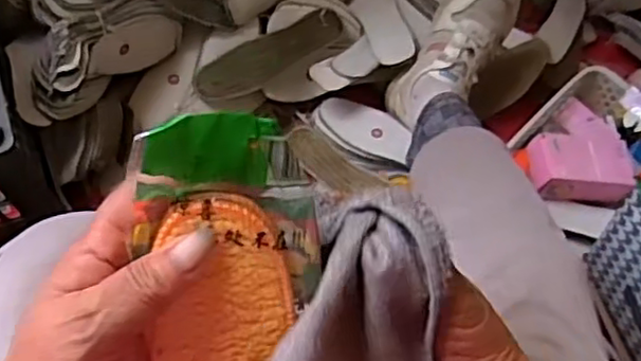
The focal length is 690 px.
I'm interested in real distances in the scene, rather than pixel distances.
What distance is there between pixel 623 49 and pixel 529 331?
0.697 meters

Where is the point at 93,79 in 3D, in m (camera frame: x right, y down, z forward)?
(-0.299, -0.132, 0.887)

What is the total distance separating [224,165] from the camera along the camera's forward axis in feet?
0.890

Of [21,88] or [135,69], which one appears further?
[135,69]

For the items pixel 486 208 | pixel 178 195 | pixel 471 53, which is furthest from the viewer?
pixel 471 53

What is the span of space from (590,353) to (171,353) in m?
0.352

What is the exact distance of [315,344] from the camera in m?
0.284

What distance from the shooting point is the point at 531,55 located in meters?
0.968

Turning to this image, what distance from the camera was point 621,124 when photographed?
3.091ft

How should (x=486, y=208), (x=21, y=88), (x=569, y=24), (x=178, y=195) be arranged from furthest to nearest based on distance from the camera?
(x=569, y=24), (x=21, y=88), (x=486, y=208), (x=178, y=195)

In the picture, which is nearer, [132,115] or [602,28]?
[132,115]

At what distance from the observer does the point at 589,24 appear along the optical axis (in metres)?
1.101

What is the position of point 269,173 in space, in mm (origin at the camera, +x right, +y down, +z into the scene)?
(-21, -3, 284)

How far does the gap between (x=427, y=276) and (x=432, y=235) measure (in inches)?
0.72

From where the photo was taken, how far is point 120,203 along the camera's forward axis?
0.271 metres

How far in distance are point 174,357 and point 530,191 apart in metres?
0.461

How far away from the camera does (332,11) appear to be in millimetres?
987

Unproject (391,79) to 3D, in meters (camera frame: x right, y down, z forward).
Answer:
(0.102, -0.144, 0.992)

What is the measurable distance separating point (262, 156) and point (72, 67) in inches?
22.02

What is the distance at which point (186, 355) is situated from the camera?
294 millimetres

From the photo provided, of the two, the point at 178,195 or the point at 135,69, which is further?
the point at 135,69

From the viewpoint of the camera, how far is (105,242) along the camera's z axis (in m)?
0.272

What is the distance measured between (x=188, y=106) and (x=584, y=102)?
54.3 centimetres
